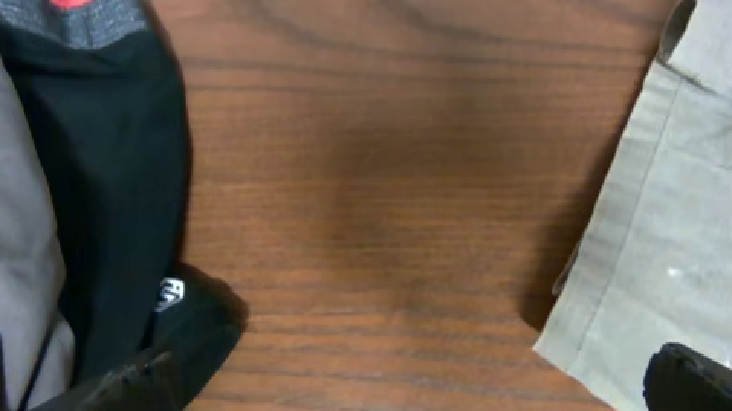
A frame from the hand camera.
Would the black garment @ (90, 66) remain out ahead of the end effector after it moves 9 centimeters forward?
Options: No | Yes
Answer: Yes
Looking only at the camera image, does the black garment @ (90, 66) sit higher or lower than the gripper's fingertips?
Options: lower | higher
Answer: higher
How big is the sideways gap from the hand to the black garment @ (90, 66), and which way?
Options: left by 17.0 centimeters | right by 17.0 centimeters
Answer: left by 17.0 centimeters
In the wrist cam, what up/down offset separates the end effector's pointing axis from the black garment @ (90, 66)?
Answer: Up by 2.0 centimeters
